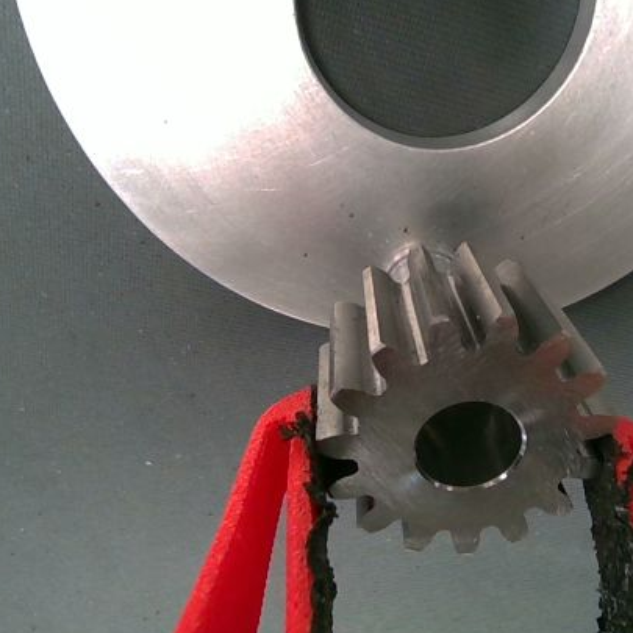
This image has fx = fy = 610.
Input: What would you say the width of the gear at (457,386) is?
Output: Roughly 3.8 cm
